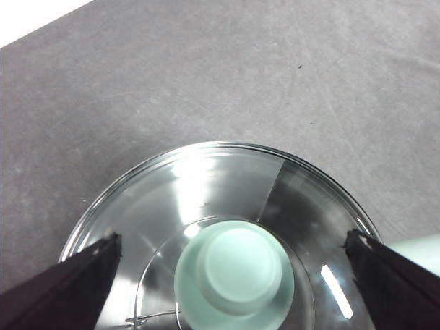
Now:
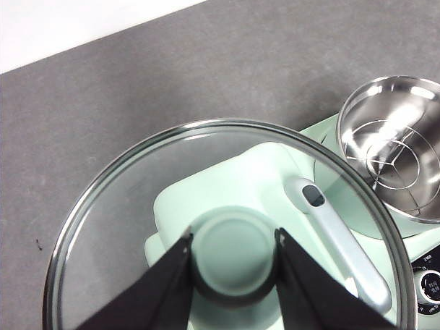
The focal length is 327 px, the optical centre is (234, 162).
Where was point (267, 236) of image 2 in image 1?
moved
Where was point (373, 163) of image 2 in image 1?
hidden
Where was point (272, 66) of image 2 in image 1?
[56, 149]
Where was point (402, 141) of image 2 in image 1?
hidden
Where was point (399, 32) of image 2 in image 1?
[231, 58]
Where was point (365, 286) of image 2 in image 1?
out of view
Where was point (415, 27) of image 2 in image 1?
[250, 46]
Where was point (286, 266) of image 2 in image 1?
on the gripper
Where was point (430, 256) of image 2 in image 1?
out of view
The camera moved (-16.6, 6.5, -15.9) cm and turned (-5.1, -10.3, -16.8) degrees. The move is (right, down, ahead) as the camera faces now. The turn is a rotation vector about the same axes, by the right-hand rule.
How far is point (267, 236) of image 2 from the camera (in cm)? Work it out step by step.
Match in image 1: it moved, so can't triangulate
Estimated depth: about 11.0 cm
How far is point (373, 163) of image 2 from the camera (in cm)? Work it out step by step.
Match in image 1: hidden, so can't triangulate
Estimated depth: about 39.1 cm
